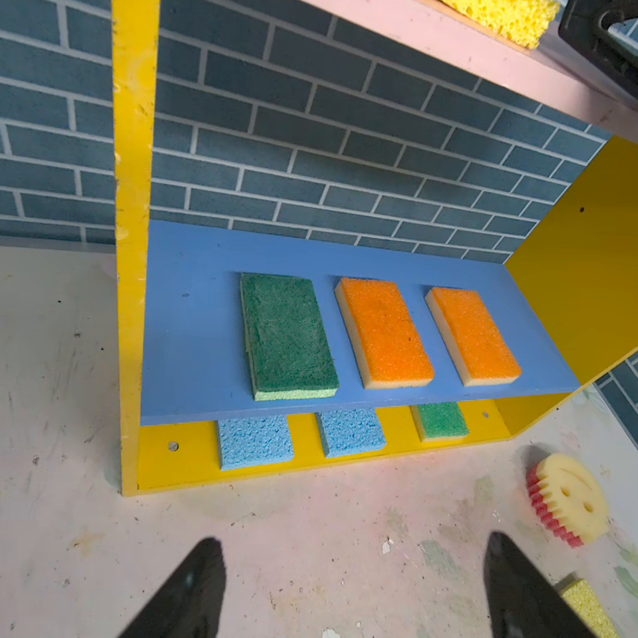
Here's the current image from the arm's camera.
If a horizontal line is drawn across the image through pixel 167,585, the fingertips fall above it.
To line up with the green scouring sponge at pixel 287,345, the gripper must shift left.
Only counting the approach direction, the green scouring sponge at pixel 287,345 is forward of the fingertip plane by 0.240 meters.
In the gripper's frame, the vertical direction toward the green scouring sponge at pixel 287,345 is down.
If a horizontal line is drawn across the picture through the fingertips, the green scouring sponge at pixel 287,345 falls above it.
